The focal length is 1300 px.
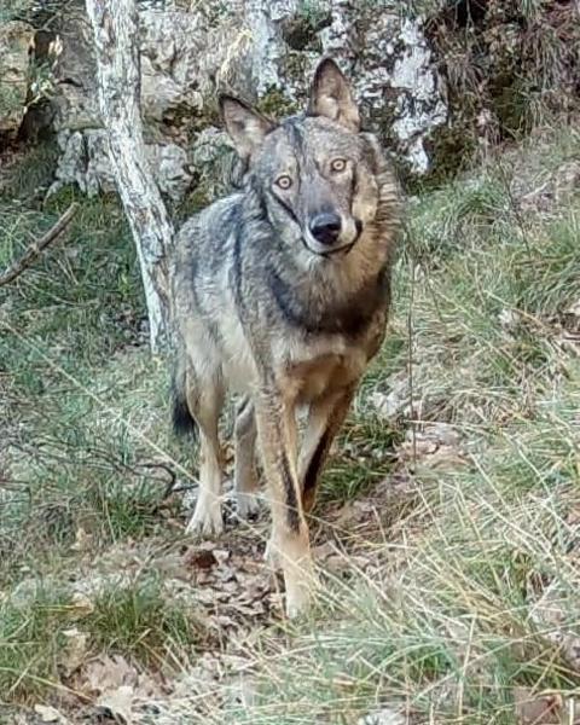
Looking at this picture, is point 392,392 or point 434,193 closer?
point 392,392

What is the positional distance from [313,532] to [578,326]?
1.73m

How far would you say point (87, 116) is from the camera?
37.9 feet

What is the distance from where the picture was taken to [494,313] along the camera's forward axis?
6625mm

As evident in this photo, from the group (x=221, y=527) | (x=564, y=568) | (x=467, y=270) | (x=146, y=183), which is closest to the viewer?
(x=564, y=568)

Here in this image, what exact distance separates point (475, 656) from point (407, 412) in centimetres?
301

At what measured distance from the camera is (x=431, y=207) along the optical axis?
8648 millimetres

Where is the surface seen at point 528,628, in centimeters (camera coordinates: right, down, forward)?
(61, 68, 333)

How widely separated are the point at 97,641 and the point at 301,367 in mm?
1303

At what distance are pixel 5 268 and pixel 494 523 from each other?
6966mm

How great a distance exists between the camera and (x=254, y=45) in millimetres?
9969

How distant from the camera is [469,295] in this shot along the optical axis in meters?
6.92

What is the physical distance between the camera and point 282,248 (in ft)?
16.6

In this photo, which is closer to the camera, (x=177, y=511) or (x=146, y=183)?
(x=177, y=511)

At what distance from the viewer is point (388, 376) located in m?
6.83

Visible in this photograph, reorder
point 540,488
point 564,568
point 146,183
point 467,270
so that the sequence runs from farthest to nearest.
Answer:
point 146,183 > point 467,270 > point 540,488 > point 564,568

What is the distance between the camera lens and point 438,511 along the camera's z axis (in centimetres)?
487

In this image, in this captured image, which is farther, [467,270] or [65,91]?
[65,91]

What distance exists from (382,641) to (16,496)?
3171 mm

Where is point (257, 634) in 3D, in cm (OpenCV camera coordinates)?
(-11, 91, 436)

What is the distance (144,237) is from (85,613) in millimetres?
4710

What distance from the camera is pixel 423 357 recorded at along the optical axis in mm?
6641

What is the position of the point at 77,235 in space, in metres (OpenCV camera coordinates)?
(-1.76, -1.06, 10.83)
